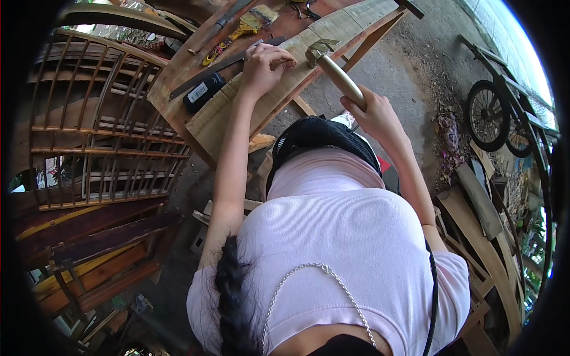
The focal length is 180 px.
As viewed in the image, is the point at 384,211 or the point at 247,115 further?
the point at 247,115

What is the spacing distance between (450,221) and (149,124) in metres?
2.358

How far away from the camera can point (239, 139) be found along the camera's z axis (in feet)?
1.048

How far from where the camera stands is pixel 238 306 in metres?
0.132

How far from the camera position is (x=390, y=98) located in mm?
1108

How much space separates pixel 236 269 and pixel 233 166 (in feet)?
0.682

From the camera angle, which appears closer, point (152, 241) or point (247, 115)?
point (247, 115)

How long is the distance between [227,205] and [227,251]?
146mm

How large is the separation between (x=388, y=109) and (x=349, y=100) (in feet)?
0.228

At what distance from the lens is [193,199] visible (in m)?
1.372

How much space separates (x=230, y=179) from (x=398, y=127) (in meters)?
0.310

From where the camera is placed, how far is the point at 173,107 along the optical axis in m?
0.356

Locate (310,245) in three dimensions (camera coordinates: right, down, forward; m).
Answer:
(0.022, 0.064, 0.172)

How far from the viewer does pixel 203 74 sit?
335mm

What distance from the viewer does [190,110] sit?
1.113ft

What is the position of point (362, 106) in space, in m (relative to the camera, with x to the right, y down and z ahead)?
(0.126, -0.125, 0.269)

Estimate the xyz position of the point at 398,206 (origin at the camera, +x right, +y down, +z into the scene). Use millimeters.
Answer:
(119, 28, 169)

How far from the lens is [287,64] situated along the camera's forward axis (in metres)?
0.294

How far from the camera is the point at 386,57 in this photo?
103.0cm

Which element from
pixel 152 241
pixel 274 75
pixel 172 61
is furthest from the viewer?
pixel 152 241

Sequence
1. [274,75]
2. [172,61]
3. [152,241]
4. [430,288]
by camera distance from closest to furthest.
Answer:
[430,288] < [274,75] < [172,61] < [152,241]

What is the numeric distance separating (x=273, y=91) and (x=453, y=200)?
179.1cm
